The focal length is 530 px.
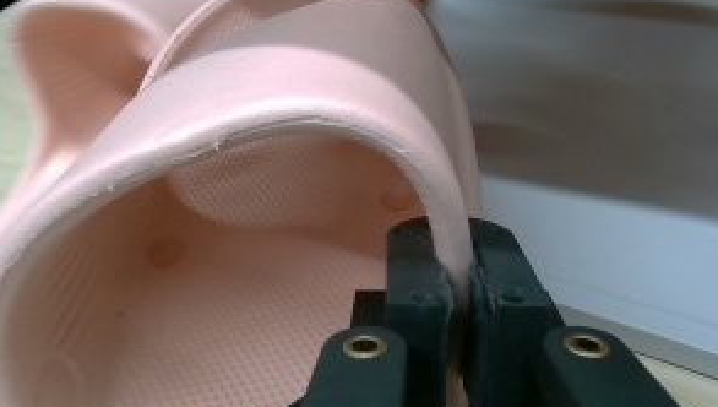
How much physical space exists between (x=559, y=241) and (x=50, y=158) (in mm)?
212

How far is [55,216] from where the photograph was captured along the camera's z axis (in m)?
0.082

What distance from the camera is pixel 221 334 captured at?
0.372 feet

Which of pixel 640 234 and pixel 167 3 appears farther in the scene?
pixel 167 3

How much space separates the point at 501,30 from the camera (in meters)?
0.279

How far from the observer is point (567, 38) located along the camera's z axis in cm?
26.3

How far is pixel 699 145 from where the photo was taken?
19.8 cm

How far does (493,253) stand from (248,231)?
0.078 metres

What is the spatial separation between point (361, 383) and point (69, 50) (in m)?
0.252

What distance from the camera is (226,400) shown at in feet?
0.324

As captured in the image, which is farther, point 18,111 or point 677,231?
point 18,111

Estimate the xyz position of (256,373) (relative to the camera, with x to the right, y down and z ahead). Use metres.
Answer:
(-0.019, 0.032, 0.102)

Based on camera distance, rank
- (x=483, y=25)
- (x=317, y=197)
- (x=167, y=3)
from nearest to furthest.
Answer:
(x=317, y=197), (x=167, y=3), (x=483, y=25)

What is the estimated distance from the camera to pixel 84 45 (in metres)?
0.265

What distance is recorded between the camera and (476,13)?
295mm

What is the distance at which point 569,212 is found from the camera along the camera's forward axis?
0.189 metres

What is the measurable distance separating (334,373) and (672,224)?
0.158 metres

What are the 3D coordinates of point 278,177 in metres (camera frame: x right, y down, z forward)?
(-0.024, -0.008, 0.164)

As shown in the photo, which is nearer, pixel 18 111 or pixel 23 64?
pixel 23 64

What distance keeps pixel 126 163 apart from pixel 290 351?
1.85 inches

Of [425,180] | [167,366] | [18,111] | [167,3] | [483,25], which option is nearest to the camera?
[425,180]

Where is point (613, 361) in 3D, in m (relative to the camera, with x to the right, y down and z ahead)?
(0.032, 0.020, 0.063)

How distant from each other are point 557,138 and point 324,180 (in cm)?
11.1
